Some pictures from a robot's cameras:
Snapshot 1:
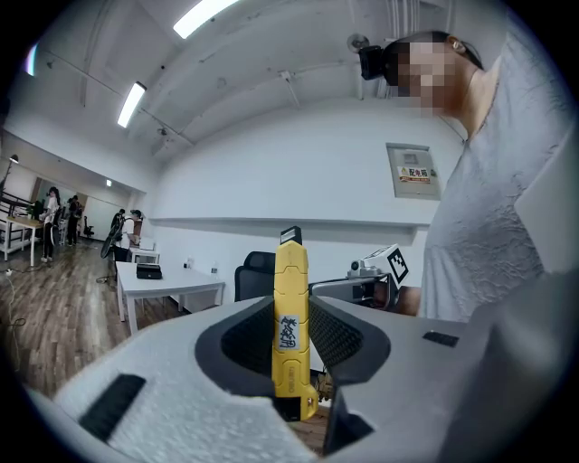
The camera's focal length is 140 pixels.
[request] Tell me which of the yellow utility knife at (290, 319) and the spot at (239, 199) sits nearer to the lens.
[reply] The yellow utility knife at (290, 319)
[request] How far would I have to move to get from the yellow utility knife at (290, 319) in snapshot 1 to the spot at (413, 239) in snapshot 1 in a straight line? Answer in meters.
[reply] 1.290 meters
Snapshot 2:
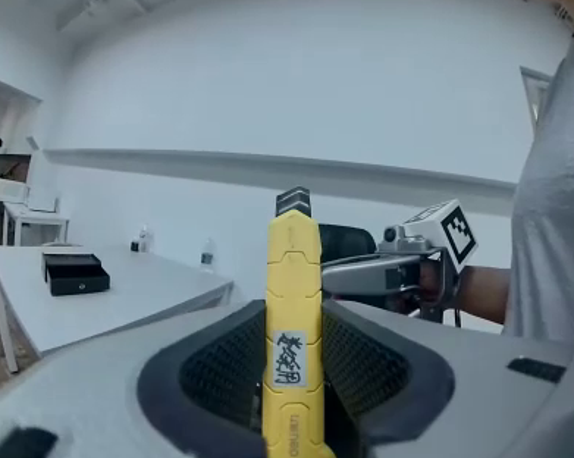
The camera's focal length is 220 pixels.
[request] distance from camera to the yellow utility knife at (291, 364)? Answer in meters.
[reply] 0.101 meters
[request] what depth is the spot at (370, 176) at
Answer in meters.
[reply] 1.104 meters
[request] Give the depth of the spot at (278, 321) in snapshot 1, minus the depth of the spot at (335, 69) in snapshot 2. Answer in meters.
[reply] -0.908 meters
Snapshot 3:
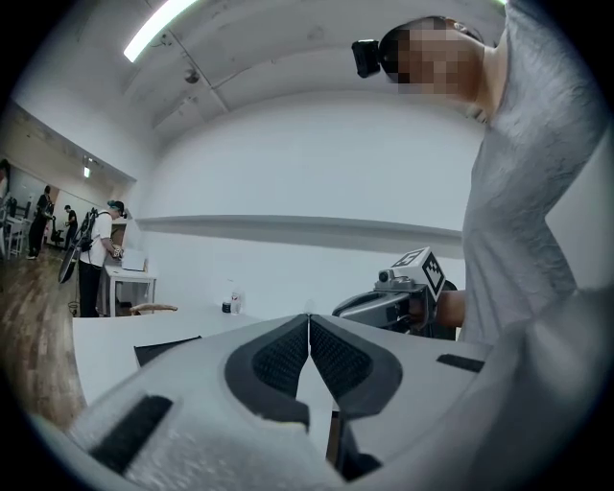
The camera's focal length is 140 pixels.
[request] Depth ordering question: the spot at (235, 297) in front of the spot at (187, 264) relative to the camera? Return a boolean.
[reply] True
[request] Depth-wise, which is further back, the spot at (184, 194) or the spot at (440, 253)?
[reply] The spot at (184, 194)
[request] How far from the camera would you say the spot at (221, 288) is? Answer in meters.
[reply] 1.073 meters
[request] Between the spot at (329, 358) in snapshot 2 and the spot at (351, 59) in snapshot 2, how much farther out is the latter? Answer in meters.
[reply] 0.874 meters
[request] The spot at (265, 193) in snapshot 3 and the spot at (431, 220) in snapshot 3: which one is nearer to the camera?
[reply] The spot at (431, 220) in snapshot 3
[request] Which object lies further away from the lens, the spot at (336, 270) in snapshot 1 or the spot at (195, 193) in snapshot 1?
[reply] The spot at (195, 193) in snapshot 1
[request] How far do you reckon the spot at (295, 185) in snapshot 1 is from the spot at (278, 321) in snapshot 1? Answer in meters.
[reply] 1.202 meters
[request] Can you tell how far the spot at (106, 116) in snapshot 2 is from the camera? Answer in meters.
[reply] 1.470 meters
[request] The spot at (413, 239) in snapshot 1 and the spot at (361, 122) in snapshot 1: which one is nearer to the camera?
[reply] The spot at (413, 239) in snapshot 1
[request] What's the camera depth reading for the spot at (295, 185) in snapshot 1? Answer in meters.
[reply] 1.194 meters
